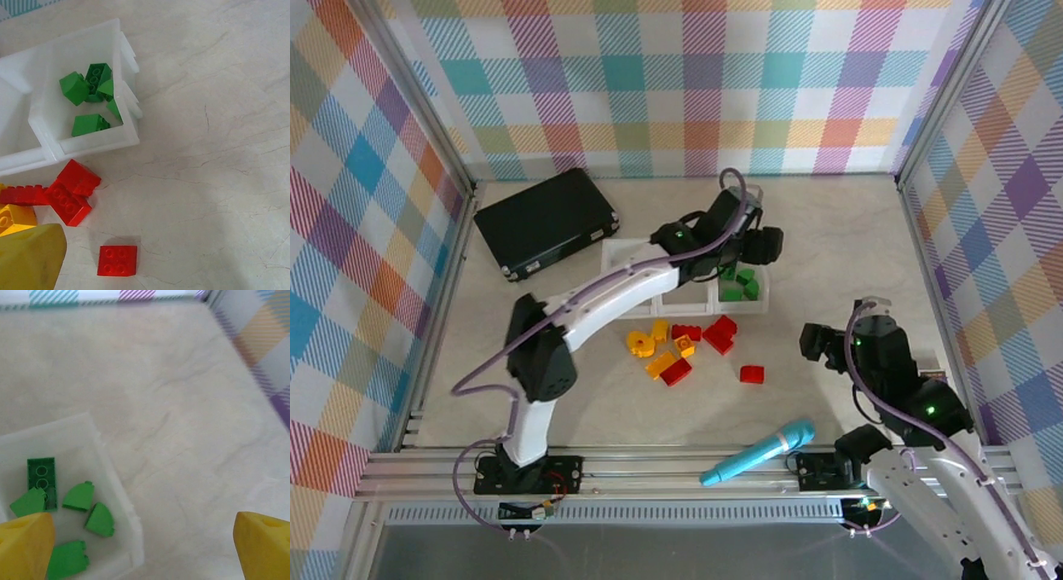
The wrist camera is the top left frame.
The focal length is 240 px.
How far am I from the single red lego @ [117, 260], measured at the fingertips (m)?

0.206

